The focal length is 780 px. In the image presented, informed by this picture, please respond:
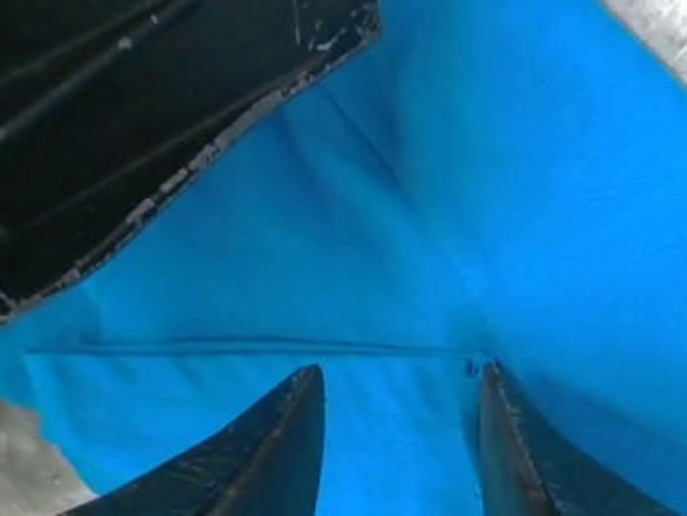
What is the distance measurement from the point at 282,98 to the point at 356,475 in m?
0.099

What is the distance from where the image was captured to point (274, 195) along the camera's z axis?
19.5 centimetres

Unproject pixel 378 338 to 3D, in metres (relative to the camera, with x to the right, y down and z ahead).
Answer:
(0.008, 0.019, 0.184)

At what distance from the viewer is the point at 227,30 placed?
0.413ft

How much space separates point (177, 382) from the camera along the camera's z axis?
8.71 inches

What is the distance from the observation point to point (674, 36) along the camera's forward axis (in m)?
0.145

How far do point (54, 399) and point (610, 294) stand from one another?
179 millimetres

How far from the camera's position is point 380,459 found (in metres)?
0.187

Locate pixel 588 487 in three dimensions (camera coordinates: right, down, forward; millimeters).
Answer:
(28, 26, 85)

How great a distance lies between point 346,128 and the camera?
176 mm

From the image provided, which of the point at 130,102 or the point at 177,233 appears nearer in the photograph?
the point at 130,102

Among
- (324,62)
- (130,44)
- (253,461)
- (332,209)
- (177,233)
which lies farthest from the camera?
(177,233)

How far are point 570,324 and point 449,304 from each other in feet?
0.105

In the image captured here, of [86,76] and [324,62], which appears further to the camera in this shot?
[324,62]

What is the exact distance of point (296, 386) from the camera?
0.442ft

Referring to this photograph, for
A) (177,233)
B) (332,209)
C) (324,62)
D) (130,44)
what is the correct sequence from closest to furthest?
(130,44) → (324,62) → (332,209) → (177,233)

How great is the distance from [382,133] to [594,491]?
3.91 inches

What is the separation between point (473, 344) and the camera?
16.3 centimetres

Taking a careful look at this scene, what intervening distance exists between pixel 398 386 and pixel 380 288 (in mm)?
23

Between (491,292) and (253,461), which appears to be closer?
(253,461)

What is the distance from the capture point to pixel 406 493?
18.4cm

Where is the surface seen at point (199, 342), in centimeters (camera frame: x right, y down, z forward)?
(-3.9, 2.3, 21.7)

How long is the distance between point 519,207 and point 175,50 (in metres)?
0.065
